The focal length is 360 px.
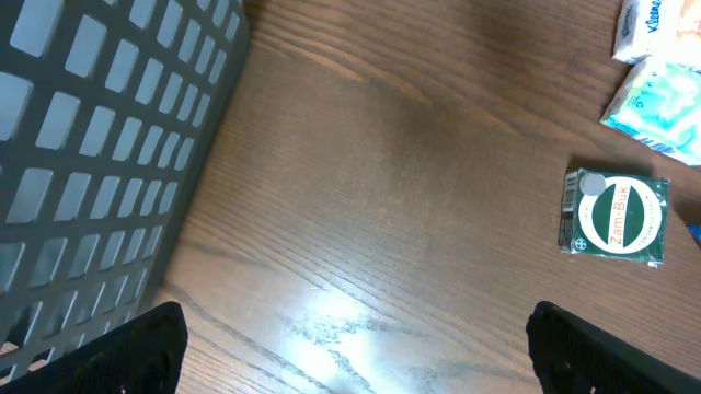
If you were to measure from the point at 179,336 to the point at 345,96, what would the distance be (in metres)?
0.256

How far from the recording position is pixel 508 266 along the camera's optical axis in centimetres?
28.7

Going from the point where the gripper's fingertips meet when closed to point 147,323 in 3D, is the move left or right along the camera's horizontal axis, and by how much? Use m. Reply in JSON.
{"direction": "left", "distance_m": 0.045}

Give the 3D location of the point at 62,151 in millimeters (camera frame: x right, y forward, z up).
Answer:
(-135, 164, 22)

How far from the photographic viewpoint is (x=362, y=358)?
298mm

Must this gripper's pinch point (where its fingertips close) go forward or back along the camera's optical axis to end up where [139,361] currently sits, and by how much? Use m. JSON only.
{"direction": "back", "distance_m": 0.020}

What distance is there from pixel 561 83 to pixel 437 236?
16.1 centimetres

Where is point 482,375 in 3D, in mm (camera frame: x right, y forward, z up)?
(105, 285, -144)

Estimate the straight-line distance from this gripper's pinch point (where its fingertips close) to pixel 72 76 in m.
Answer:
0.162

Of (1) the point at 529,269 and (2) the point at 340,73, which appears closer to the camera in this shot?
(1) the point at 529,269

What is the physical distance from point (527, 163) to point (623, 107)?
0.245 feet

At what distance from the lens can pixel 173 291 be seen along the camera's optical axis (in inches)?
12.73

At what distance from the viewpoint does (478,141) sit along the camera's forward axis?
29.5cm

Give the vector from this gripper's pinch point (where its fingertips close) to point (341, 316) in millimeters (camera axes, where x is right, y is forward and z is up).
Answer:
(-9, 207, -68)

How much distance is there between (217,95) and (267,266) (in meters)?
0.151

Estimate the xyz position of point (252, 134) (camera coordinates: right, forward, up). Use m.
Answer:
(-0.091, 0.322, 0.058)

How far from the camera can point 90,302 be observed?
0.222m

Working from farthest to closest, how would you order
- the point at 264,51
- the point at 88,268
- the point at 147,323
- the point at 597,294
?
the point at 264,51 > the point at 597,294 > the point at 88,268 > the point at 147,323

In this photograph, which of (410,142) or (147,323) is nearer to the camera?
(147,323)

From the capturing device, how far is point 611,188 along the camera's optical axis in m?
0.256

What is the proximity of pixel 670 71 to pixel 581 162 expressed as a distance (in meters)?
0.082

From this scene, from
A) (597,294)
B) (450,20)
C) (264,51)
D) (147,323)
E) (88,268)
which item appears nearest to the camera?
(147,323)

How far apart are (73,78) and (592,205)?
12.66 inches

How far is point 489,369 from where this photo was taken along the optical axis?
285 mm

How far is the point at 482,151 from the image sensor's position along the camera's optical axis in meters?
0.294

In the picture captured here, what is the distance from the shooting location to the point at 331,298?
11.97 inches
